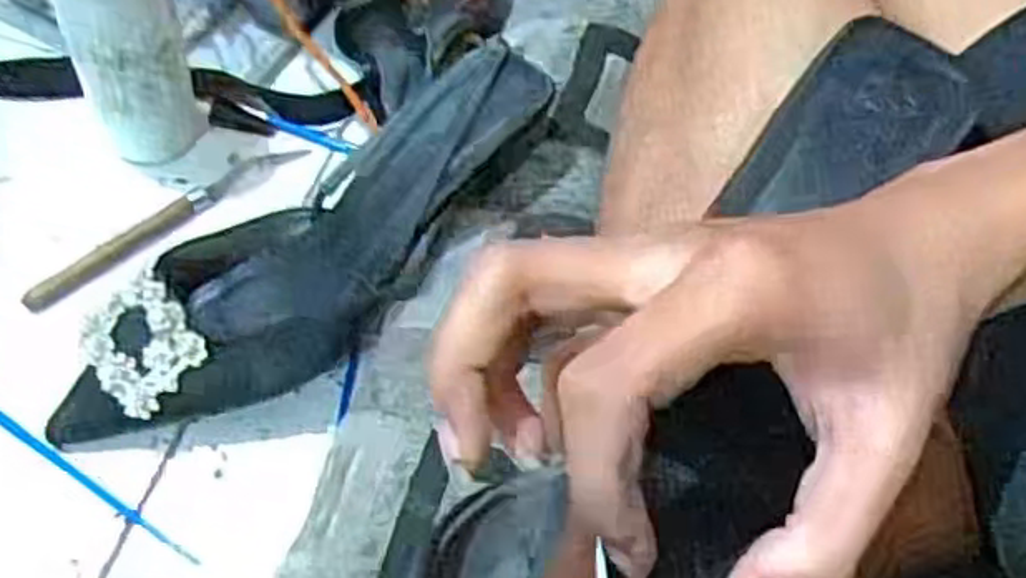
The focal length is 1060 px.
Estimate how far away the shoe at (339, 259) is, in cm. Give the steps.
Opposite edges: (45, 430), (556, 90)
Actual span across the line of sight ≈ 27.1 cm
Span in the image = √((556 − 45)² + (430 − 90)²) = 614 px
Depth = focal length × actual span ÷ span in the image = 1060 × 27.1 ÷ 614 = 46.8 cm
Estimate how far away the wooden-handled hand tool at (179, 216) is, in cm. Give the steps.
Opposite edges: (25, 307), (288, 151)
Actual span across the line of sight ≈ 14.7 cm
Span in the image = √((288 − 25)² + (307 − 151)²) = 306 px
Depth = focal length × actual span ÷ span in the image = 1060 × 14.7 ÷ 306 = 50.9 cm
